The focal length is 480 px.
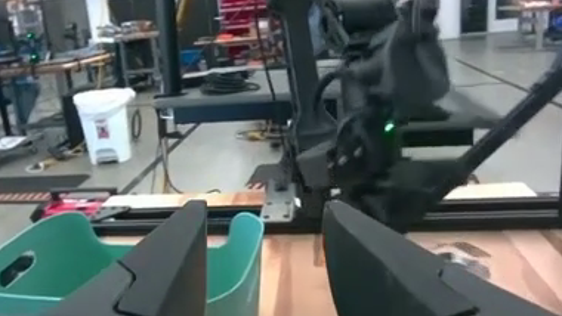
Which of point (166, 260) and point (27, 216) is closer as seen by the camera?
point (166, 260)

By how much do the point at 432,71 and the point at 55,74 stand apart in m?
5.003

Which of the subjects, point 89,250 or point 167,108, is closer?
point 89,250

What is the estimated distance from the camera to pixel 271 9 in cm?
70.9

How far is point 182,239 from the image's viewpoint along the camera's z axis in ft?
0.269

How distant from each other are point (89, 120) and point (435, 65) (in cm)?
376.6

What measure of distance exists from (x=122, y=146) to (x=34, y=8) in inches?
92.36

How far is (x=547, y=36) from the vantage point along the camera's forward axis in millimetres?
5586

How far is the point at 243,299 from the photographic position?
16.43 inches

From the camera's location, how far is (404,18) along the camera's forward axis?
43.8cm

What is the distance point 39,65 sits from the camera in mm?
4469

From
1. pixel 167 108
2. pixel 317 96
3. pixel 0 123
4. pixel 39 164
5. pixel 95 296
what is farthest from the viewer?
pixel 0 123

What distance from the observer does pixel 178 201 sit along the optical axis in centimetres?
86.0

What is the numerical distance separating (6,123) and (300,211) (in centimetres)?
461.9

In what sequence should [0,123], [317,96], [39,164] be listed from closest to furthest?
[317,96]
[39,164]
[0,123]

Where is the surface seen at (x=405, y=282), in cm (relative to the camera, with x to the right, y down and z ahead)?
(1.8, 1.8, 7.2)

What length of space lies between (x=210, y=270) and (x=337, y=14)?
319mm

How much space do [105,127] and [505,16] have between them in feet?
14.584

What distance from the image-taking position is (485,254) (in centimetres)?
66.2

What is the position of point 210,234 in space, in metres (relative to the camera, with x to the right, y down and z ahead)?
(-0.113, 0.120, 0.753)

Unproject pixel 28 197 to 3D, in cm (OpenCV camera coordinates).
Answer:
(-185.4, 29.2, 333.2)

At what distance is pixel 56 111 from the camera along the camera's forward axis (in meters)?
4.972

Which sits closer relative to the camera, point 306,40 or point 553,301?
point 553,301
